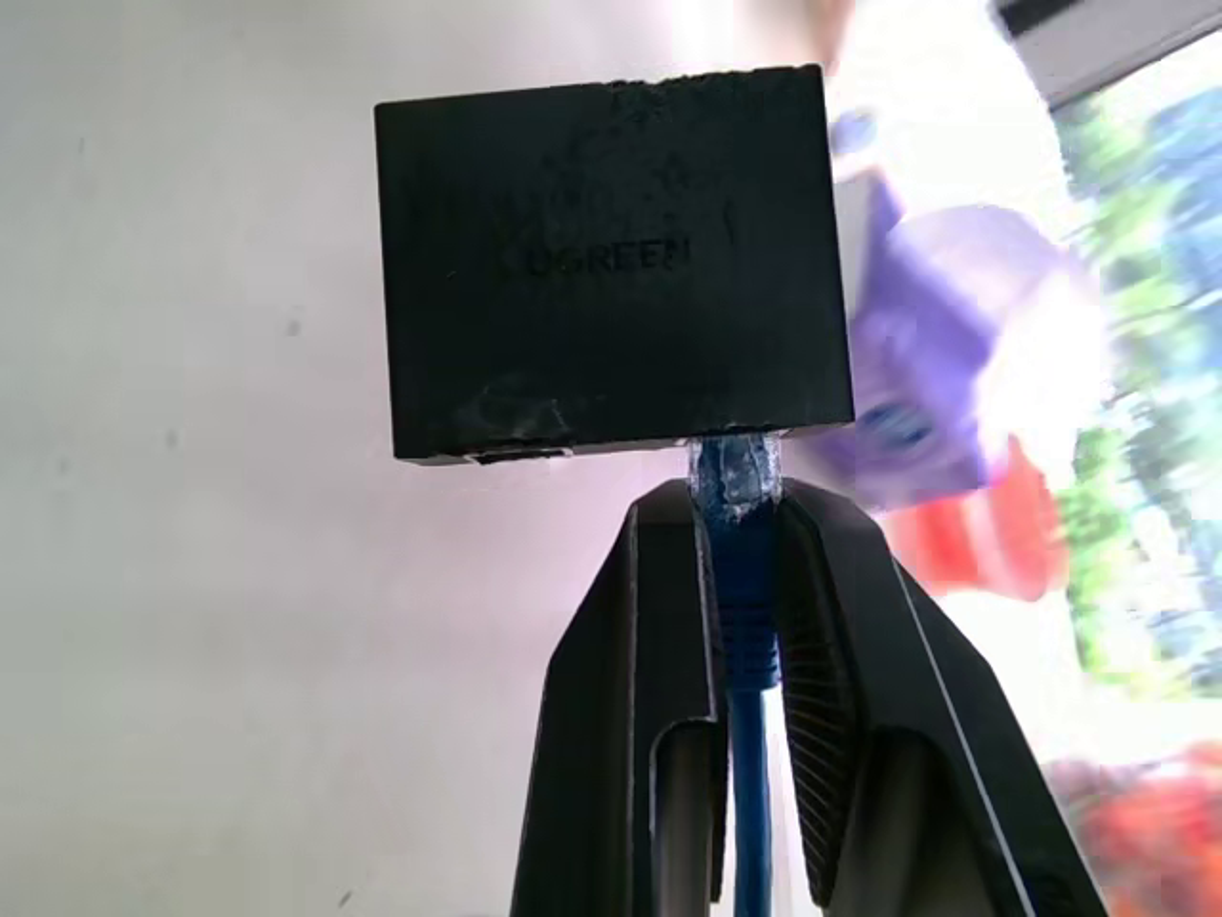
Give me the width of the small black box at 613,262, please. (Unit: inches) ~2.0 in
